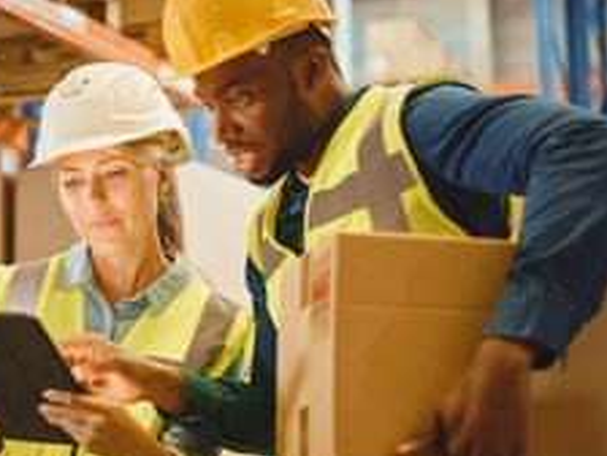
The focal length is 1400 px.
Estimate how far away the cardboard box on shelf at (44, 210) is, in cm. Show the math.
Endpoints: (43, 169), (43, 258)
True size ≈ 25.0 cm
Size in the image = 258 − 169 = 89 px
Depth = focal length × true size ÷ size in the image = 1400 × 25.0 ÷ 89 = 393.3 cm
